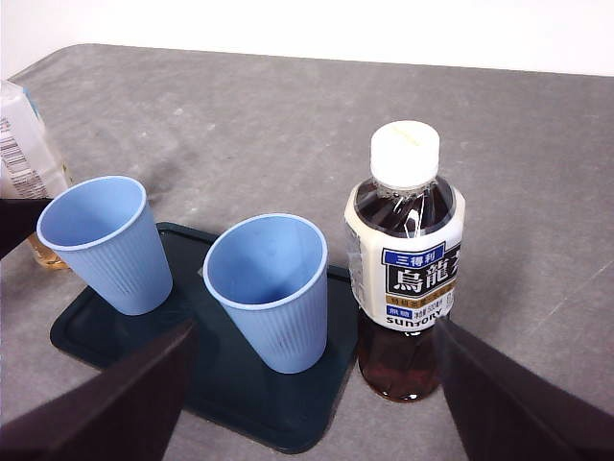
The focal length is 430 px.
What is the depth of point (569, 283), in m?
0.369
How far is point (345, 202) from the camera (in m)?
0.474
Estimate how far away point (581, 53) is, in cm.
57.7
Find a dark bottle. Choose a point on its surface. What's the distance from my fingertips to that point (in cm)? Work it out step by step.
Where the fingertips would meet: at (318, 333), depth ≈ 12.3 cm
Dark bottle: at (405, 279), depth ≈ 21.5 cm
Forward = object depth - fingertip depth = 21.5 - 12.3 = 9.2 cm
Right of the fingertips ≈ 4.4 cm
Down from the fingertips ≈ -0.5 cm
Straight-line distance = sqrt(forward^2 + right^2 + down^2) = sqrt(9.2^2 + 4.4^2 + (-0.5)^2) = 10.2 cm
